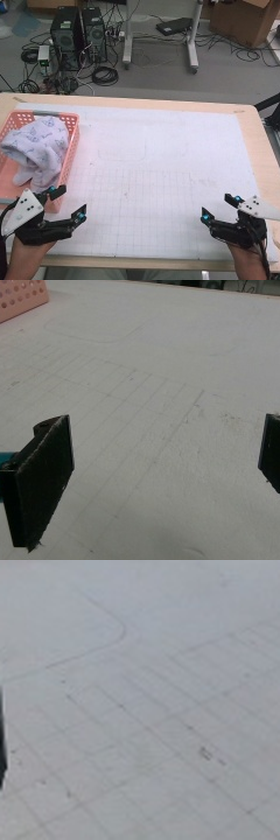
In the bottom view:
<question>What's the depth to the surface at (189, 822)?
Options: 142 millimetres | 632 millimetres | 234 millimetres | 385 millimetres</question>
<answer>234 millimetres</answer>
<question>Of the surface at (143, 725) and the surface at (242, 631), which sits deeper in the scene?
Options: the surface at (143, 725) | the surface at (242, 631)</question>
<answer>the surface at (242, 631)</answer>
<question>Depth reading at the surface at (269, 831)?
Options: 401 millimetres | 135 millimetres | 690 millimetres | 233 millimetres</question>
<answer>233 millimetres</answer>
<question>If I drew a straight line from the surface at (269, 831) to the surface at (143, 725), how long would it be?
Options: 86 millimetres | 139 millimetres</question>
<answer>86 millimetres</answer>
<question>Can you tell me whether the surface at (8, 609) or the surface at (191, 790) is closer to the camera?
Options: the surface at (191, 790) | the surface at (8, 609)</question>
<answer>the surface at (191, 790)</answer>
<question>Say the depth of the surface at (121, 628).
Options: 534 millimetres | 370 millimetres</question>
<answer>370 millimetres</answer>
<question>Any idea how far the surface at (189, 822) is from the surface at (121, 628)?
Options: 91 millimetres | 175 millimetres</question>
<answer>175 millimetres</answer>
